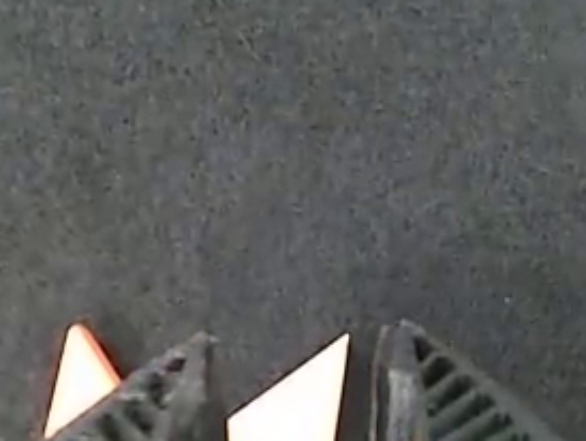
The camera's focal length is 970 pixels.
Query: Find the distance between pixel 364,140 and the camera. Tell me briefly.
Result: Roughly 0.167 m.
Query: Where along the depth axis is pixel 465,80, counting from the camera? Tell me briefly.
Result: 0.169 m.
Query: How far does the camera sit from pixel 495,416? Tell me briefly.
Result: About 0.112 m from the camera.
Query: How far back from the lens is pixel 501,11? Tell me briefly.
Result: Somewhere near 0.171 m.
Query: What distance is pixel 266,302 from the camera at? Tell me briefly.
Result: About 0.161 m from the camera.
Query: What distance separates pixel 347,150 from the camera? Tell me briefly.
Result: Pixel 347,150 sits about 0.167 m away.
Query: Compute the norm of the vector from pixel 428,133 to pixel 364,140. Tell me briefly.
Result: My estimate is 0.011 m.
